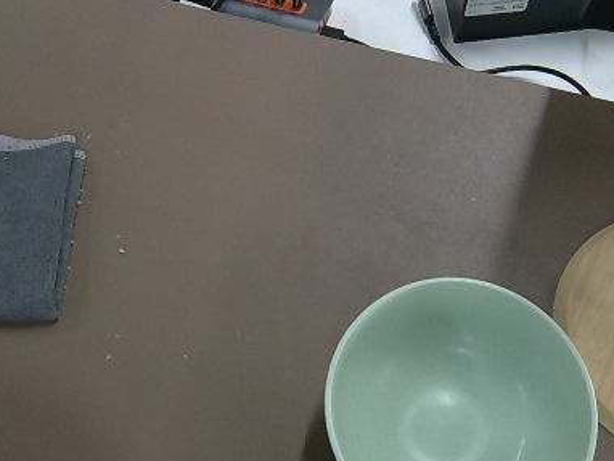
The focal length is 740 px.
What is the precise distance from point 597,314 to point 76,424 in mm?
309

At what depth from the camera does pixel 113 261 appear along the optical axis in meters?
0.465

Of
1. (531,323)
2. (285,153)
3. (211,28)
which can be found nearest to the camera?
(531,323)

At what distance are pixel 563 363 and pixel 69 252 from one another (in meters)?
0.298

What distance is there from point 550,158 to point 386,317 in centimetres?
17.1

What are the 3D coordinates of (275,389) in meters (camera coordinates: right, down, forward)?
(-0.018, 0.093, 0.431)

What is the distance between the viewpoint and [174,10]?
0.538m

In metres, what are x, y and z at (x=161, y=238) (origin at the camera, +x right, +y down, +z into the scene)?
(-0.092, 0.005, 0.470)

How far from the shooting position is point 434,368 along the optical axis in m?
0.416

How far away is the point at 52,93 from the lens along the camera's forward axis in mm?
515

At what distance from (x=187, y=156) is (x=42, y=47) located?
141mm

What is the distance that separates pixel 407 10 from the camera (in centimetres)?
65.5

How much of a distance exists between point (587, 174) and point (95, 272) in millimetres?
317

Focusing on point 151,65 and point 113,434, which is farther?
point 151,65

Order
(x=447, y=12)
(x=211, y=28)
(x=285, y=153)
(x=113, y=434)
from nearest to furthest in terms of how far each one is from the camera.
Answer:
(x=113, y=434)
(x=285, y=153)
(x=211, y=28)
(x=447, y=12)

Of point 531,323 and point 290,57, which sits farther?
point 290,57

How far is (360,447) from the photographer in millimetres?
384

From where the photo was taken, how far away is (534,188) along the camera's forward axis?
47.5 cm

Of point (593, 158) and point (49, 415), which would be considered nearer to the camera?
point (49, 415)

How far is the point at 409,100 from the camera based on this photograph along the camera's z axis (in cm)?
50.3

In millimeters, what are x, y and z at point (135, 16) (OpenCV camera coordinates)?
(-123, -154, 538)

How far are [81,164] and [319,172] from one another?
0.510 feet

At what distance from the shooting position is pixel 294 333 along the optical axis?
44.3 centimetres
